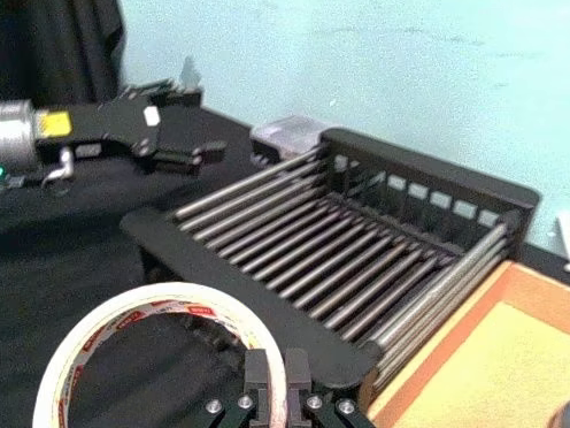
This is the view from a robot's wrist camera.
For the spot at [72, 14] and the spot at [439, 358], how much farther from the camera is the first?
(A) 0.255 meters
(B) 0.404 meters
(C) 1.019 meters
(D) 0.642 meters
D
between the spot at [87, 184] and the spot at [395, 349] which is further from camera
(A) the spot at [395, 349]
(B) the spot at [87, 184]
B
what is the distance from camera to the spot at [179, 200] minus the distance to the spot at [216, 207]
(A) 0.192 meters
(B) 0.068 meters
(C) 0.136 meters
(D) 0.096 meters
C
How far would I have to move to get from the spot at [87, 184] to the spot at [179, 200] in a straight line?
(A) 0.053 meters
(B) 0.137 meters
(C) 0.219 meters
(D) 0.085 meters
B
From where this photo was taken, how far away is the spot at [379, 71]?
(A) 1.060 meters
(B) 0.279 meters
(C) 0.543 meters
C
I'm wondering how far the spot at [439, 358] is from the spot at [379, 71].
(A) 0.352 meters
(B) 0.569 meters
A
